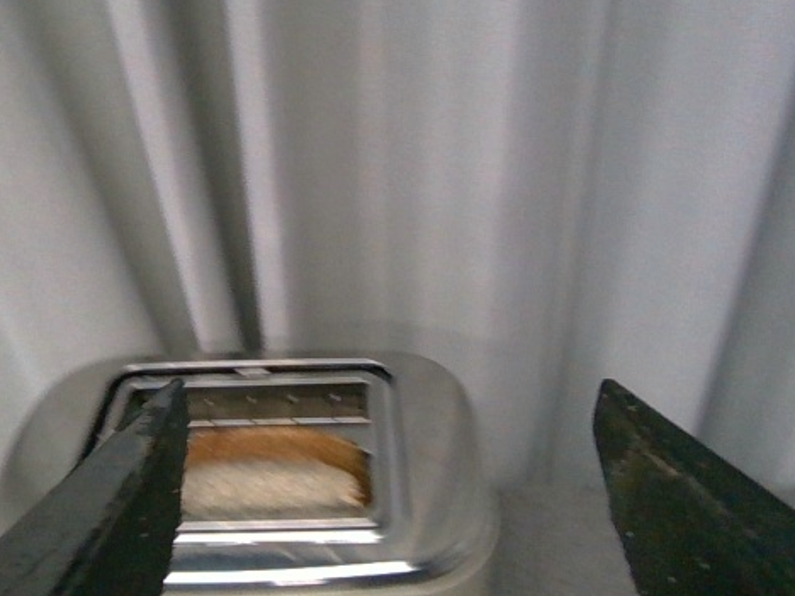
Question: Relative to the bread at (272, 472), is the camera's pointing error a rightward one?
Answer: yes

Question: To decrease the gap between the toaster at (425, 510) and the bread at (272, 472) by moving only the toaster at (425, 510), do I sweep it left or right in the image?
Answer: left

